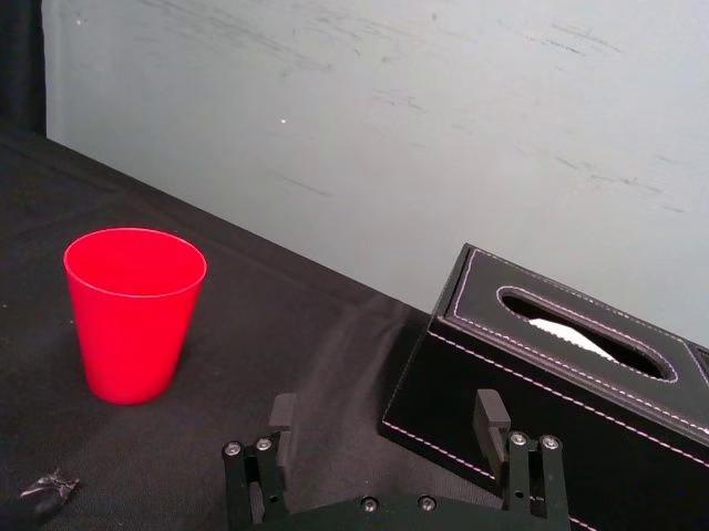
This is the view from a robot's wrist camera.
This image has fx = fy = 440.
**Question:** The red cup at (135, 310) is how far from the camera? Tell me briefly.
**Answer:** Somewhere near 19.5 cm.

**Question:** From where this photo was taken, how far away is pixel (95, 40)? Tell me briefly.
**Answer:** Roughly 73.2 cm from the viewpoint.

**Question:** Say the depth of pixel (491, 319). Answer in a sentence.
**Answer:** I'd say 24.4 cm.

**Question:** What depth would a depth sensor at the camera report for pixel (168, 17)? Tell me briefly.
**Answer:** 68.0 cm.

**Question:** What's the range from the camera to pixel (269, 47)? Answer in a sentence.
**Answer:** The depth is 65.2 cm.

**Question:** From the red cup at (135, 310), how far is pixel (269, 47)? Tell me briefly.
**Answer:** Around 58.0 cm, point to point.

